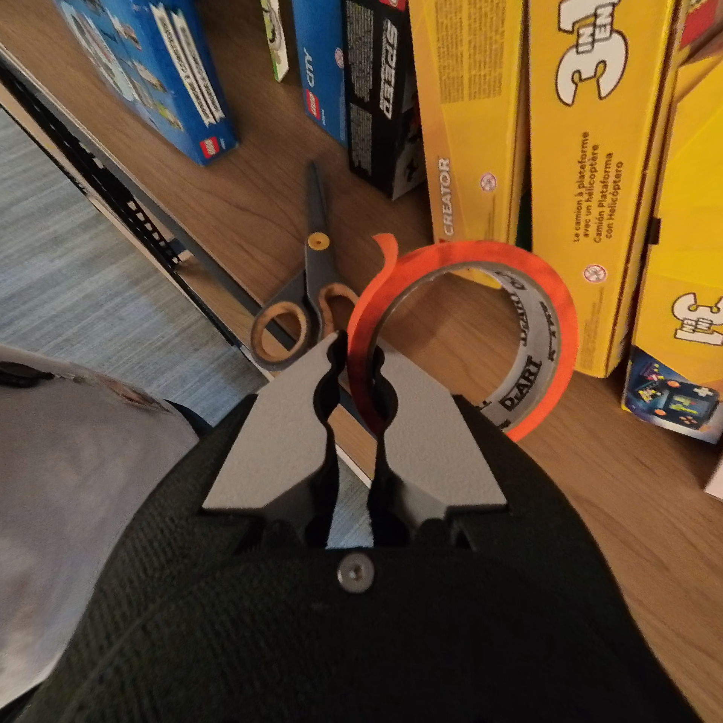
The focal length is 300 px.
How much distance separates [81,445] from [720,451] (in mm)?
515

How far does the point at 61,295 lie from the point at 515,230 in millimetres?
2096

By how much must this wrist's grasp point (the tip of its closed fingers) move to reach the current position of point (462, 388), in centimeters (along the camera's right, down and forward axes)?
(7.2, 3.2, 5.8)

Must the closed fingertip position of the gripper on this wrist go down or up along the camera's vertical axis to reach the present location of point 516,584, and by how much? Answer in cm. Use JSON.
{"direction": "down", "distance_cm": 4.9}

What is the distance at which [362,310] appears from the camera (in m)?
0.114

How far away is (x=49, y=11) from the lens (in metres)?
0.348

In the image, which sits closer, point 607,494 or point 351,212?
point 607,494

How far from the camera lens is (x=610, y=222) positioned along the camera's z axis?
139 millimetres

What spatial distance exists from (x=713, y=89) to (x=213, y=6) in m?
0.526

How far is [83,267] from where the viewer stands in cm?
158.3

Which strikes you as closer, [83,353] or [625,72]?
[625,72]

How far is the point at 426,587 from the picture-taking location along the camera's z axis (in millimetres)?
49

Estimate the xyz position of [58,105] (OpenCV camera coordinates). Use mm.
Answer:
(-298, -252, 298)

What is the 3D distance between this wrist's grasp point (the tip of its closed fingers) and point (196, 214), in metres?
0.200

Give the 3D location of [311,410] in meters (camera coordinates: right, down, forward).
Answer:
(-0.015, 0.014, 0.089)

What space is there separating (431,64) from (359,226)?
11.6 cm

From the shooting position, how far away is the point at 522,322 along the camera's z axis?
0.143 metres

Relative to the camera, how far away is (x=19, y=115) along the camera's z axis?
1.034m

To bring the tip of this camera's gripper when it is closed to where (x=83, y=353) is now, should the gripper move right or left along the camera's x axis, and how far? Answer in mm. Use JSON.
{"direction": "left", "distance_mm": 1295}

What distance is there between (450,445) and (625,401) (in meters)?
0.195

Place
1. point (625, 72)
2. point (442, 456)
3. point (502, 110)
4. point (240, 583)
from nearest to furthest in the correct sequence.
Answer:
point (240, 583) → point (442, 456) → point (625, 72) → point (502, 110)

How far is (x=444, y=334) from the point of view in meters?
0.226

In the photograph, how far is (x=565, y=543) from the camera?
58mm

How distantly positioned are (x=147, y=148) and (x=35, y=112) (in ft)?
1.668

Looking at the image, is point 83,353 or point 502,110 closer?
point 502,110

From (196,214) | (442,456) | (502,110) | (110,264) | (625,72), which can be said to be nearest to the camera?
(442,456)

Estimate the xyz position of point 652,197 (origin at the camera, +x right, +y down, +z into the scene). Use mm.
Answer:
(123, -69, 129)
